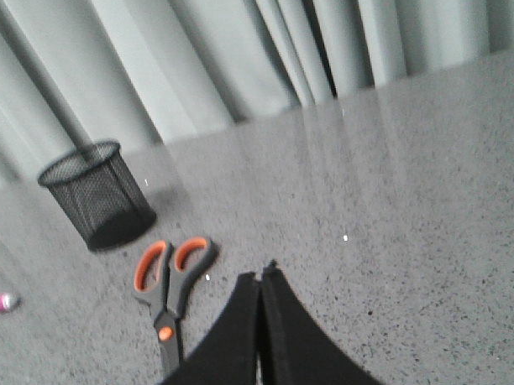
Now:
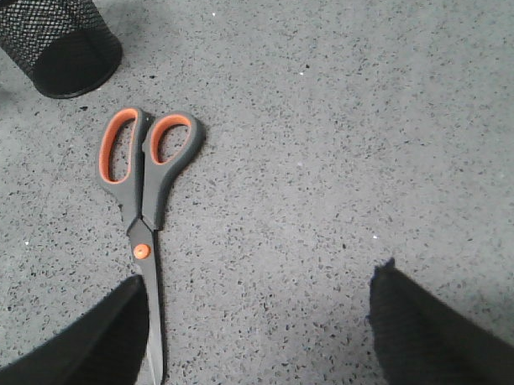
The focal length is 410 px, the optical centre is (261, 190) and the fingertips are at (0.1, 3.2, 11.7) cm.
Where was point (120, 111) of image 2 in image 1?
[152, 245]
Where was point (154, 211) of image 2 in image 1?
[176, 303]
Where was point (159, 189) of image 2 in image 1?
[181, 288]
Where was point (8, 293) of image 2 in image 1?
out of view
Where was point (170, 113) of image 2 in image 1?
[191, 238]
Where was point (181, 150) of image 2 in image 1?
[199, 260]
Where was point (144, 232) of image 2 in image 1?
[168, 320]
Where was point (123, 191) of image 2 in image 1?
[151, 295]
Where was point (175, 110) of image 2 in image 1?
[195, 236]
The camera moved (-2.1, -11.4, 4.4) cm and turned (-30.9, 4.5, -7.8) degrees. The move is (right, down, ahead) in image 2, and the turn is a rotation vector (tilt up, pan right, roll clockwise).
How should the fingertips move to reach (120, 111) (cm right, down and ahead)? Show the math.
In image 1: (152, 245)
Lens distortion: small
With the camera's turn undone = (152, 245) rotated by (30.9, -4.5, 7.8) degrees = (114, -8)
Disparity in y = -8 - 111 = -119 px
Pixels from centre = -8 - 190 = -198 px
Depth = (focal length * move down - pixels from centre * move ahead) / disparity = (410 * (-11.4) - (-198) * 4.4) / (-119) = (-4674 - (-871.2)) / (-119) = -3802.8 / (-119) = 32.0 cm
Right of the camera = (x - centre x) * depth / focal length = (120 - 261) * 32.0 / 410 = -11.0 cm
Down from the camera = (y - centre y) * depth / focal length = (111 - 190) * 32.0 / 410 = -6.2 cm
From the fingertips = (right, down, depth) - fingertips = (-11.0, -6.2, 32.0) - (0.1, 3.2, 11.7) = (-11.1, -9.4, 20.3) cm
Is that point where the fingertips would close? no
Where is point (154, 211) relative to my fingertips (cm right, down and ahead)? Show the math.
In image 1: (176, 303)
Lens distortion: small
With the camera's turn undone = (176, 303) rotated by (30.9, -4.5, 7.8) degrees = (141, 61)
Disparity in y = 61 - 211 = -150 px
Pixels from centre = 61 - 190 = -129 px
Depth = (focal length * move down - pixels from centre * move ahead) / disparity = (410 * (-11.4) - (-129) * 4.4) / (-150) = (-4674 - (-567.6)) / (-150) = -4106.4 / (-150) = 27.4 cm
Right of the camera = (x - centre x) * depth / focal length = (154 - 261) * 27.4 / 410 = -7.2 cm
Down from the camera = (y - centre y) * depth / focal length = (211 - 190) * 27.4 / 410 = 1.4 cm
From the fingertips = (right, down, depth) - fingertips = (-7.2, 1.4, 27.4) - (0.1, 3.2, 11.7) = (-7.3, -1.8, 15.7) cm
Is that point where the fingertips would close? no
